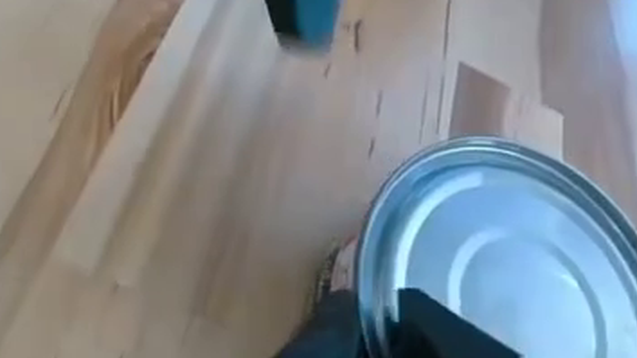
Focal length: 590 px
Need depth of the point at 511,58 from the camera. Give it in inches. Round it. 8 inches or so.
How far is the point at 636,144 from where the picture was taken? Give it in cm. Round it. I'd estimate 22 centimetres.
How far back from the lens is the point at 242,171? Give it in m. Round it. I'd estimate 0.15 metres.
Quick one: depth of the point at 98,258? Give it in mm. It's roughly 127 millimetres from the lens.
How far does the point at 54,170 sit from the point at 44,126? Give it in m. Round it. About 0.01 metres apart.
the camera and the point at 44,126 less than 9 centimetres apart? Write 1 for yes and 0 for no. 0
